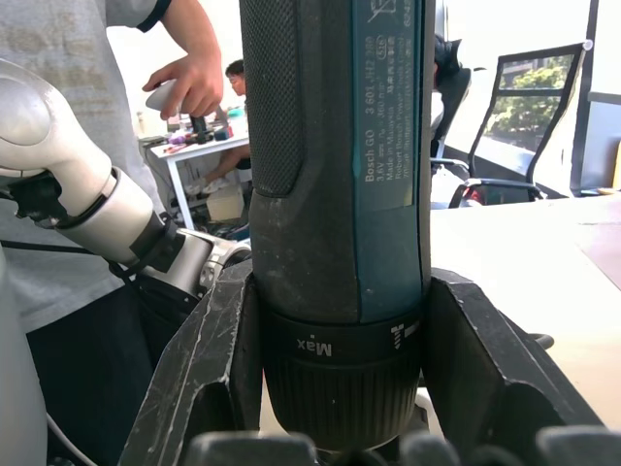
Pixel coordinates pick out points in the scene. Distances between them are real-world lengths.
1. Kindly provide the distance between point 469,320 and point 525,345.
9mm
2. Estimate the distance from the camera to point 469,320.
66mm
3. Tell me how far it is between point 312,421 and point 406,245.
45mm
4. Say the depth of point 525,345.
62mm
